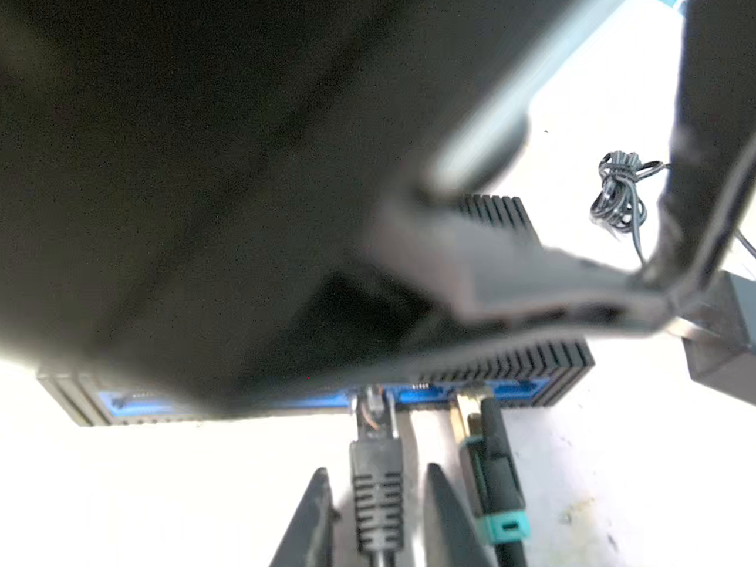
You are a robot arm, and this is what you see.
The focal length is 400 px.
In a Ken Burns effect going from the teal clip @ (x=508, y=527) to the grey plug @ (x=374, y=491), does the view drift right or left?
Left
A box must be placed so both the teal clip @ (x=508, y=527) and the grey plug @ (x=374, y=491) are to its left in the image. Which one should it sit just beside, the grey plug @ (x=374, y=491) or the teal clip @ (x=508, y=527)?
The teal clip
